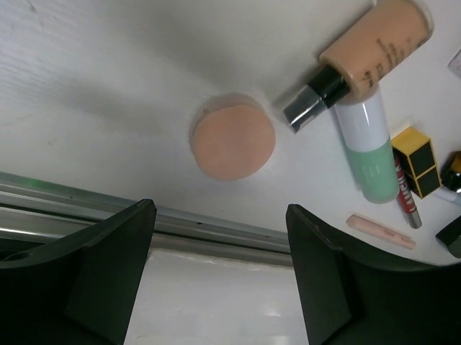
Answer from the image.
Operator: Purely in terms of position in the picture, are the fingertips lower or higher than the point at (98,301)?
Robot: Higher.
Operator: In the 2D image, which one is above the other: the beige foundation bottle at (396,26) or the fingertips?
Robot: The beige foundation bottle at (396,26).
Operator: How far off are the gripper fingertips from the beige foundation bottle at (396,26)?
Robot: Approximately 138 millimetres.
